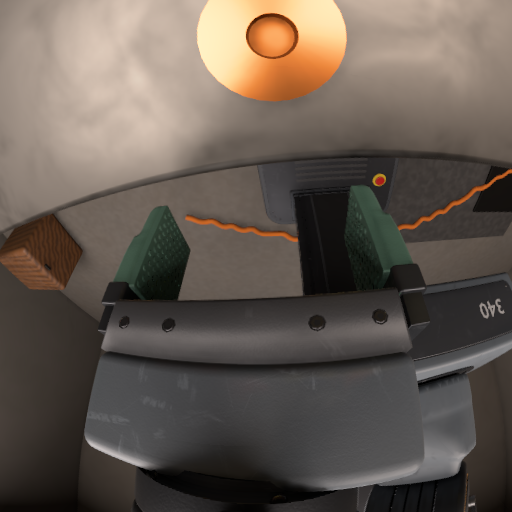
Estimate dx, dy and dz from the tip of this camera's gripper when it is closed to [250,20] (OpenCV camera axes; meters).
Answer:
(-0.004, -0.068, -0.071)

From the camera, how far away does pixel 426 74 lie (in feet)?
0.25

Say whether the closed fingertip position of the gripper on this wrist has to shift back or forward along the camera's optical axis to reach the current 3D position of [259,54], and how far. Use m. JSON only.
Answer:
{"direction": "back", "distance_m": 0.053}

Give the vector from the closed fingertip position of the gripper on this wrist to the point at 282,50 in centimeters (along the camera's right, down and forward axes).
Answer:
(0.9, -7.1, -5.1)

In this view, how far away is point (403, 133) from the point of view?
106 mm

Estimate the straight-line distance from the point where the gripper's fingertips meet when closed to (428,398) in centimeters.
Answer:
22.5

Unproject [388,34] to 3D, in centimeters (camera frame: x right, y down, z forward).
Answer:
(6.1, -10.3, 6.6)

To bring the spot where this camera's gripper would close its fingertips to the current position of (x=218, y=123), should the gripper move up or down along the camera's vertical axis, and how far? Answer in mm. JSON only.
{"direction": "up", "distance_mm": 50}

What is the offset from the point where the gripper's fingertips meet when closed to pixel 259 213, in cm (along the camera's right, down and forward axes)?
(1.5, -18.8, 104.0)

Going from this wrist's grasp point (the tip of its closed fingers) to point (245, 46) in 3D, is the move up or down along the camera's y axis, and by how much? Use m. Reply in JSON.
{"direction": "up", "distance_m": 0.061}

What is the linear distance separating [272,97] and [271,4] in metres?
0.04

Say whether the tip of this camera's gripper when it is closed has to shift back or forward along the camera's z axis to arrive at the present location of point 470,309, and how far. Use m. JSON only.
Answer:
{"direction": "forward", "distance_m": 0.025}

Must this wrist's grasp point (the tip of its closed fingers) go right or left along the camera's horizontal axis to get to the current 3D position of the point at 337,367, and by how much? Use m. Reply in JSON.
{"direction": "right", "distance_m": 0.017}

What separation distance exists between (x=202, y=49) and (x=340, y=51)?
54mm

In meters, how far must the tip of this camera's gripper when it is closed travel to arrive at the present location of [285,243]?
1.21

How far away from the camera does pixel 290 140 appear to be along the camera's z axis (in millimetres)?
119

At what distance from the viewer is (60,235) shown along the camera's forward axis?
1.22 meters

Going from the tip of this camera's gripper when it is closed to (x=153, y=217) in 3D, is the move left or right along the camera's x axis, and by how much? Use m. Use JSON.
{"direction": "left", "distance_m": 0.055}

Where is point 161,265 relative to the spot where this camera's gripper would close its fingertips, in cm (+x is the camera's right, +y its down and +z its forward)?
(-4.9, 2.4, -1.6)

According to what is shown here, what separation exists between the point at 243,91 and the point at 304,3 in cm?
4.6
